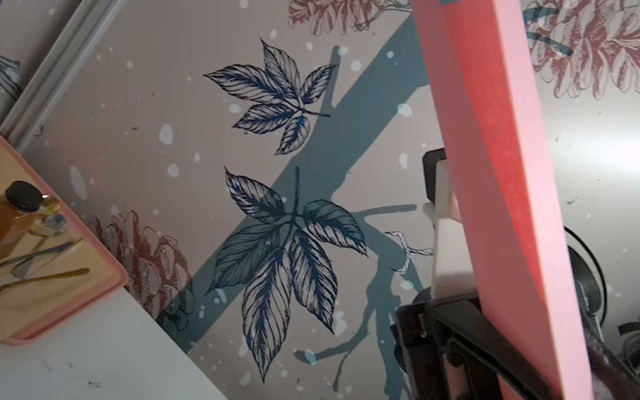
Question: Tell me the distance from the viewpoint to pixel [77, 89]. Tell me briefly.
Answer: The distance from the camera to pixel [77, 89] is 70.0 centimetres.

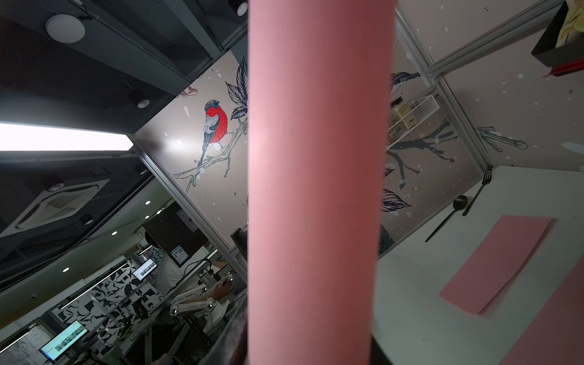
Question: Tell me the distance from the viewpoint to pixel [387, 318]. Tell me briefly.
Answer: The distance from the camera to pixel [387, 318] is 58.7 centimetres.

